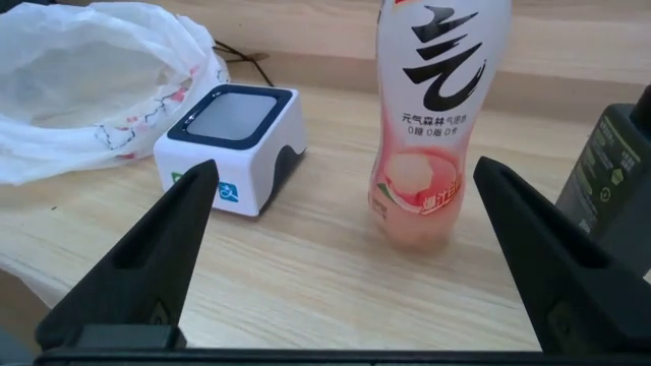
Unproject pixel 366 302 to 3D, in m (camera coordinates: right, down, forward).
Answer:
(0.029, 0.078, 0.219)

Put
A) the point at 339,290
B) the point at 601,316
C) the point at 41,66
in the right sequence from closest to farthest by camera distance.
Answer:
1. the point at 601,316
2. the point at 339,290
3. the point at 41,66

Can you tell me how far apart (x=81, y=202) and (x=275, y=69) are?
0.35 m

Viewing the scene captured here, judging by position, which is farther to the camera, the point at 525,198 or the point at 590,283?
the point at 525,198

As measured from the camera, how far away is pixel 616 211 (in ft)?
0.56

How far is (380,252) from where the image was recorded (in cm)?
25.0

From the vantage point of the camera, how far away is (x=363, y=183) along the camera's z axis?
1.020 ft

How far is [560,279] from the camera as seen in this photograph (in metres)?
0.08

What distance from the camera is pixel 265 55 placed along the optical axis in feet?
2.04

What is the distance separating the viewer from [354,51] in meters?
0.57

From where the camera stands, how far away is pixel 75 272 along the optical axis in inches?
9.92

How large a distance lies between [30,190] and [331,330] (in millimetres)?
328

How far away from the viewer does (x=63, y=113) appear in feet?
1.53

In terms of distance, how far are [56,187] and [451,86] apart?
371 millimetres

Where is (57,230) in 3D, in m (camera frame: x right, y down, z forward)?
(-0.229, 0.040, 0.286)

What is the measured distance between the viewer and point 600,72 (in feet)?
1.42

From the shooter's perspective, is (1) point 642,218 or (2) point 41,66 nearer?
(1) point 642,218

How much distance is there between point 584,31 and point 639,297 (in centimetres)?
48.7

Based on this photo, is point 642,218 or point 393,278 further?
point 393,278

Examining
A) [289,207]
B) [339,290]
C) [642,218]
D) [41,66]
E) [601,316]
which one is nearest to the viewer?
[601,316]

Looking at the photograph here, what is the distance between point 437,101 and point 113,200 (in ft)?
0.98

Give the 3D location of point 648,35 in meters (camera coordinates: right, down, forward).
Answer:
(0.387, -0.177, 0.392)

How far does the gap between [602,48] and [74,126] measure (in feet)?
2.26
